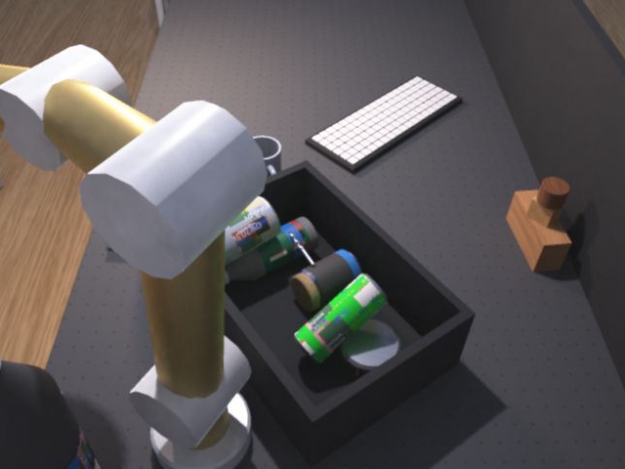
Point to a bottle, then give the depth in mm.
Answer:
[273, 252], 943 mm

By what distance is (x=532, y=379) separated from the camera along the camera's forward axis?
2.798 feet

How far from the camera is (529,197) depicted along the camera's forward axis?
102.7 centimetres

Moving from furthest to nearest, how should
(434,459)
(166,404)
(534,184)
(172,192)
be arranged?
(534,184)
(434,459)
(166,404)
(172,192)

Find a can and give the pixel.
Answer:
[368, 348]

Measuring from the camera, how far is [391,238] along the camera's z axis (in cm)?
87.4

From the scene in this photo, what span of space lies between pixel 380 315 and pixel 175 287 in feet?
1.585

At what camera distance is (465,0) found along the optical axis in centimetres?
168.1

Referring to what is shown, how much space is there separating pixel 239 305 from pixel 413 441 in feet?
1.066

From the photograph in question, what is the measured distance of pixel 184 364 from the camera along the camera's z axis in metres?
0.593

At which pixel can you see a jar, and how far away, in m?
[325, 279], 0.892 m

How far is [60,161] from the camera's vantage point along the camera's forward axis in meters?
0.617

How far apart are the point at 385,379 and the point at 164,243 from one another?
39.9 centimetres

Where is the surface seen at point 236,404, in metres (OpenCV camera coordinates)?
(-0.097, 0.217, 0.782)

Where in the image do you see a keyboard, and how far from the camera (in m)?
[383,123], 1.248 m

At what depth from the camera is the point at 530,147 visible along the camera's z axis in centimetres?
119.6

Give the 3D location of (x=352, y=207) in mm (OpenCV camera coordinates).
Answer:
(60, -41, 919)

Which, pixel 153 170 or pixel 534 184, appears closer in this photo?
pixel 153 170

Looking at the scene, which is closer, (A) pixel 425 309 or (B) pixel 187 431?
(B) pixel 187 431

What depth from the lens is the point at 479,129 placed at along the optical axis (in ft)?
4.170

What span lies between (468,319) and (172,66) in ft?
3.146
